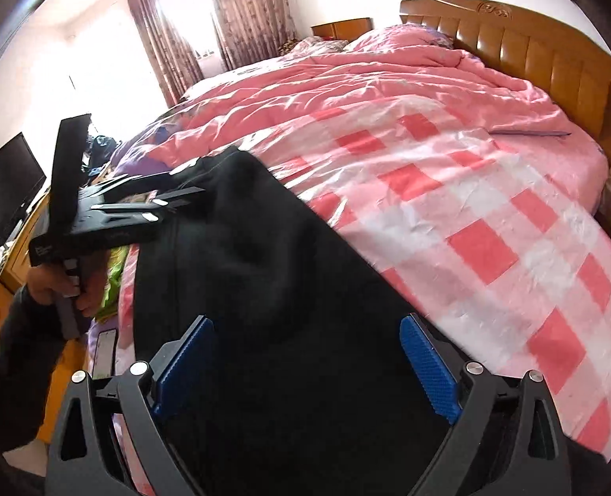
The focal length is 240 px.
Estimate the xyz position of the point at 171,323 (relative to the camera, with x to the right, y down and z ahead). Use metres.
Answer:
(-0.119, 0.066, 0.186)

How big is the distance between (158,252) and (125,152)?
2.634ft

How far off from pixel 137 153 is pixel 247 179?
0.512 meters

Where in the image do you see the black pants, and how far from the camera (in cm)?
(275, 306), 17.9 cm

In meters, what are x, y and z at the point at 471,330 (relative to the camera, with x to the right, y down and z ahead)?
(0.118, 0.058, 0.137)

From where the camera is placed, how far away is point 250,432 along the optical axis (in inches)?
4.91

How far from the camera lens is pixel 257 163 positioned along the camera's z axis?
0.933 ft

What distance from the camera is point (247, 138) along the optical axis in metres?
0.384

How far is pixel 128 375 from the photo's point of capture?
59mm

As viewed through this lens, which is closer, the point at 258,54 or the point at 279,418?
the point at 279,418

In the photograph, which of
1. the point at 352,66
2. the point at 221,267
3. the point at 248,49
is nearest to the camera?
the point at 221,267

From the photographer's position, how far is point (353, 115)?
352mm

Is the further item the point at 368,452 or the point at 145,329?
the point at 145,329

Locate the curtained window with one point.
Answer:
[184, 19]

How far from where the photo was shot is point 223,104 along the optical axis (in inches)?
25.19

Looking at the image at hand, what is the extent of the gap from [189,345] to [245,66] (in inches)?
162.15

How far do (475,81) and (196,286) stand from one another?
1.175m

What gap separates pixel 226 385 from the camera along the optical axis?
14.8 cm

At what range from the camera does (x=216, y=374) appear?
0.154 metres
